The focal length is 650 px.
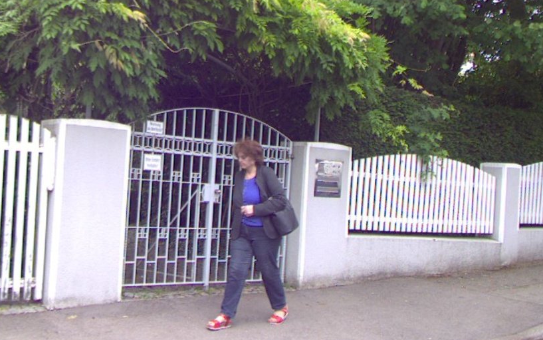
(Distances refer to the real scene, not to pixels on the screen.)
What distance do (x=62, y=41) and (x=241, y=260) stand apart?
2.35 metres

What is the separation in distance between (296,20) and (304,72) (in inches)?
41.3

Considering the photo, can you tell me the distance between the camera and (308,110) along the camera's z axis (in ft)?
24.6

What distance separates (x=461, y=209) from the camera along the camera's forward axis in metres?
9.54

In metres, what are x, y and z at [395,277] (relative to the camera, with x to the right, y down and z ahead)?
(1.40, 1.21, 8.19)

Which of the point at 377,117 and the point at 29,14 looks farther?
the point at 377,117

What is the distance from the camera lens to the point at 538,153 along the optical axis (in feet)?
37.7

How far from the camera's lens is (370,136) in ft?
28.7

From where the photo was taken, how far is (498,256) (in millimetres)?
9872

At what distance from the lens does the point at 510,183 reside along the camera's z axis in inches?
396

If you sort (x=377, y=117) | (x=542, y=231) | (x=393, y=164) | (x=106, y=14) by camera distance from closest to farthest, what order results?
(x=106, y=14), (x=377, y=117), (x=393, y=164), (x=542, y=231)

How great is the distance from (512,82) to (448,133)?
2.83m

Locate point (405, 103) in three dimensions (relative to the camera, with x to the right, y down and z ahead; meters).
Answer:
(1.70, -0.85, 9.13)

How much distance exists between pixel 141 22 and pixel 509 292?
4.89 metres

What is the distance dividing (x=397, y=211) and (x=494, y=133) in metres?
2.88

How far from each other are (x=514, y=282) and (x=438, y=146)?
200 cm

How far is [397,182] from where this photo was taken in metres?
8.66

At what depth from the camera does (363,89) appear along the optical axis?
744 cm

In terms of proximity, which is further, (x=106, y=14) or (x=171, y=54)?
(x=171, y=54)

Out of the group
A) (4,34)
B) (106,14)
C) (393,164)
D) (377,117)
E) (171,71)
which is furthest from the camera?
(171,71)

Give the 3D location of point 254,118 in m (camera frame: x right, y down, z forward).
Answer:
(-0.23, -0.62, 8.38)

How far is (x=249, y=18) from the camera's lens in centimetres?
638

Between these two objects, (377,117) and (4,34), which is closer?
(4,34)
